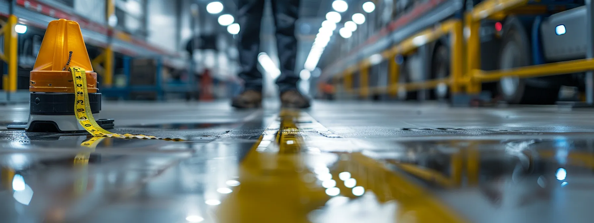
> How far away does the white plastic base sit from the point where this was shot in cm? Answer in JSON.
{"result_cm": 83.6}
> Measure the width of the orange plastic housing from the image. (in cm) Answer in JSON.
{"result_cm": 11.7}
